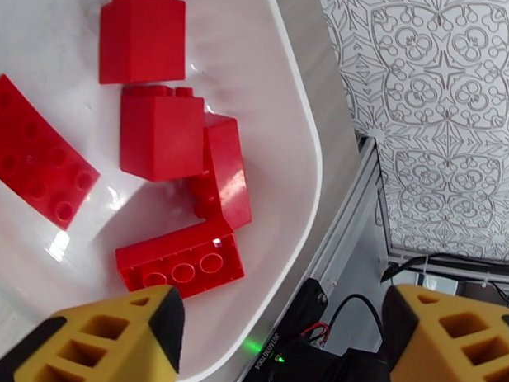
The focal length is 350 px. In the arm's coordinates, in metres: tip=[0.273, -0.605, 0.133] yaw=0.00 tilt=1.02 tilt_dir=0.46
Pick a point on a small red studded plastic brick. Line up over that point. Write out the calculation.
Small red studded plastic brick: pixel (195, 259)
Spot straight below the gripper: (92, 229)
Gap right in the image ≈ 0.039 m
Gap up in the image ≈ -0.016 m
Image right, in the arm's axes = (cos(yaw), sin(yaw)) = (cos(0.00), sin(0.00)) = (1.000, 0.000)
Image up, in the arm's axes = (-sin(yaw), cos(yaw)) = (0.000, 1.000)
Move = gap right × image right + gap up × image up = 0.039 × (1.000, 0.000) + (-0.016) × (0.000, 1.000) = (0.039, -0.016) m
New position = tip + move = (0.273, -0.605) + (0.039, -0.016) = (0.312, -0.621) m
Length of the move = √(0.039² + (-0.016)²) = 0.042 m
Lined up already (within 0.02 m)? 0.042 ≥ 0.02, so no
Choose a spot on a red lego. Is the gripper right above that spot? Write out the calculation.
Red lego: pixel (6, 134)
Spot straight below the gripper: (92, 229)
Gap right in the image ≈ -0.046 m
Gap up in the image ≈ 0.051 m
Image right, in the arm's axes = (cos(yaw), sin(yaw)) = (cos(0.00), sin(0.00)) = (1.000, 0.000)
Image up, in the arm's axes = (-sin(yaw), cos(yaw)) = (0.000, 1.000)
Move = gap right × image right + gap up × image up = -0.046 × (1.000, 0.000) + 0.051 × (0.000, 1.000) = (-0.046, 0.051) m
New position = tip + move = (0.273, -0.605) + (-0.046, 0.051) = (0.227, -0.554) m
Length of the move = √((-0.046)² + 0.051²) = 0.069 m
Lined up (within 0.02 m)? 0.069 ≥ 0.02, so no
